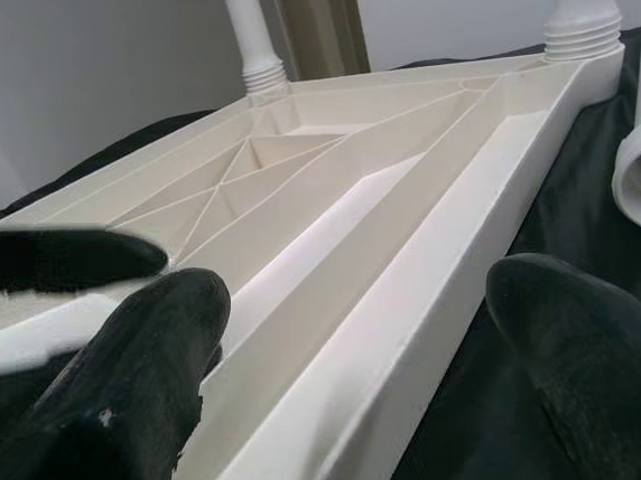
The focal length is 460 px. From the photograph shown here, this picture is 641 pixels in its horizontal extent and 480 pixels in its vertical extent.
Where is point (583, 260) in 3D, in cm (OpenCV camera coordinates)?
(10.0, 0.8, 17.2)

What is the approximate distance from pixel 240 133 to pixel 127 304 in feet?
1.26

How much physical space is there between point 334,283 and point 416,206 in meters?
0.07

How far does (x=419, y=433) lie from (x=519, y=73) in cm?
24.6

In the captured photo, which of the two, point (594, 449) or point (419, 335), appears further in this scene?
point (419, 335)

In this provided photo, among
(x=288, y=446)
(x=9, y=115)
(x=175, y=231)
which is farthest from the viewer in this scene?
(x=9, y=115)

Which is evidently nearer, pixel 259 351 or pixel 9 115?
pixel 259 351

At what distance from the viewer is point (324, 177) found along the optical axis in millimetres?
280

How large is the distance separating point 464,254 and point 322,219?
124mm

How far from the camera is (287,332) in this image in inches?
6.10

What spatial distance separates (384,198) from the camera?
0.652 feet

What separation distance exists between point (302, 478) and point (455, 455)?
4.2 cm

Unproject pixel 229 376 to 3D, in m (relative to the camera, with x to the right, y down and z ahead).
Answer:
(-0.028, 0.042, 0.138)

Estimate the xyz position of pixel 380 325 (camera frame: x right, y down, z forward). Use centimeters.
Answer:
(2.1, 2.9, 15.7)

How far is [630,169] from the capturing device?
167mm

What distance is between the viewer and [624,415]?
0.203ft

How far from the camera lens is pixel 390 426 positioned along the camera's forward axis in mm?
123

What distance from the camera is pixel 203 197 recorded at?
30.8cm

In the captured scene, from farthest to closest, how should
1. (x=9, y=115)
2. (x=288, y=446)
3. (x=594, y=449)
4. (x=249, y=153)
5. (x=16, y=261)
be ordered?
(x=9, y=115) → (x=249, y=153) → (x=16, y=261) → (x=288, y=446) → (x=594, y=449)

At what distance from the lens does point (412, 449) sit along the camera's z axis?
128 mm

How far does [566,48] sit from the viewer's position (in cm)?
27.7

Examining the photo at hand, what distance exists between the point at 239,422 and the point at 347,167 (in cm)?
19.5

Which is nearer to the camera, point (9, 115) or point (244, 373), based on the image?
point (244, 373)
